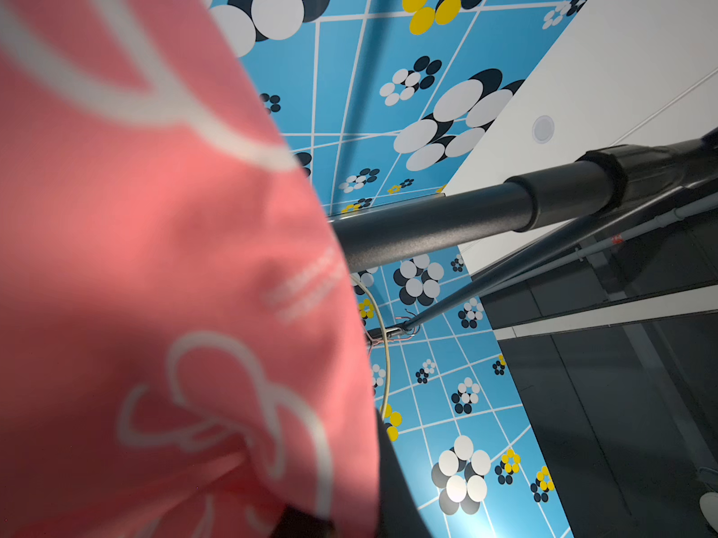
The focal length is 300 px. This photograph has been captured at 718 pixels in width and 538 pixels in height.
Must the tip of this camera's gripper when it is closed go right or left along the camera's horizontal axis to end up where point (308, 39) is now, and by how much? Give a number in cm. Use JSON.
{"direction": "left", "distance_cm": 5.6}

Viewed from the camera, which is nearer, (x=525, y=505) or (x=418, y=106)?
(x=418, y=106)

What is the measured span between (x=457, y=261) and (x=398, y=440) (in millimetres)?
458

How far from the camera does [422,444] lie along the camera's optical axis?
71.2 centimetres

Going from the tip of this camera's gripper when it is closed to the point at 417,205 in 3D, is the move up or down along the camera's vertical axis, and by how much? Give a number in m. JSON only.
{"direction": "up", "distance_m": 0.072}

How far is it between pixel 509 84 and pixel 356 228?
0.580m

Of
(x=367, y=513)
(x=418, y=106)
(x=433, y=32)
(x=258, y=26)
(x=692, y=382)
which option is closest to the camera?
(x=367, y=513)

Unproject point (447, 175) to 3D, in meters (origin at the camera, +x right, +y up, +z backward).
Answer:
(0.234, 0.233, -0.801)

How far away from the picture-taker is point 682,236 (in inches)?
61.76

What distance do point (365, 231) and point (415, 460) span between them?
72.1 cm

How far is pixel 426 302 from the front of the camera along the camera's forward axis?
2.674ft

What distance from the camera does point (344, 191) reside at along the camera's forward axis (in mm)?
703

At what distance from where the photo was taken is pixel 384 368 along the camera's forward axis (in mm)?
746

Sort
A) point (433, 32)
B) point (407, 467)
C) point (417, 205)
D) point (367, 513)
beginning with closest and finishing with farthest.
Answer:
point (367, 513) < point (417, 205) < point (433, 32) < point (407, 467)

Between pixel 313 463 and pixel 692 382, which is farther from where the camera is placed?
pixel 692 382

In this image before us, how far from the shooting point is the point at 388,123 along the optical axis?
53.0 cm

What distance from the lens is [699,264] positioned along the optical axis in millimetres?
1541

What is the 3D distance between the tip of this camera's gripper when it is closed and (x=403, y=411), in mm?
691

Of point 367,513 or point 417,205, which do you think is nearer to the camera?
point 367,513

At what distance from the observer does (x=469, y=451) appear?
0.721 metres

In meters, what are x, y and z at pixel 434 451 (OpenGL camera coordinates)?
(0.169, -0.385, -0.712)

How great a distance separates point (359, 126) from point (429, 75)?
0.425ft

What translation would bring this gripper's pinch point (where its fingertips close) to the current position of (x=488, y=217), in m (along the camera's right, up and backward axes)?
(0.062, 0.067, -0.039)

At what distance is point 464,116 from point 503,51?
130 millimetres

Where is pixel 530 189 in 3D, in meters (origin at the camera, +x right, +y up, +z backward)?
(0.078, 0.035, -0.141)

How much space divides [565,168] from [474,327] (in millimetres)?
713

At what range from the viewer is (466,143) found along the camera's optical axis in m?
0.683
